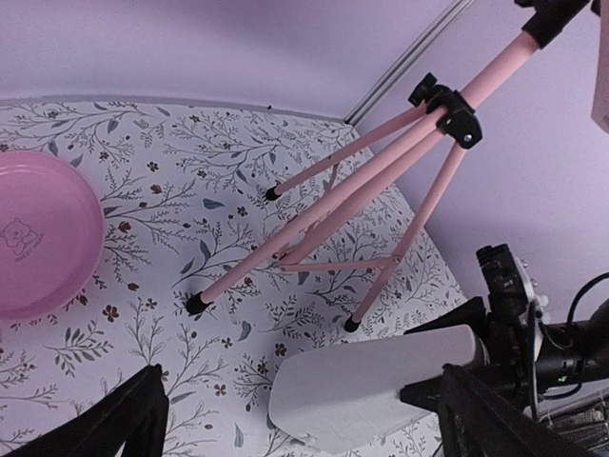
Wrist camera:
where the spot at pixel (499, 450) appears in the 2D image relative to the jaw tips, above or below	below
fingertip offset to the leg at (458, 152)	right by 5.3 inches, then up by 1.3 inches, then forward by 7.8 inches
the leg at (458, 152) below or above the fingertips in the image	above
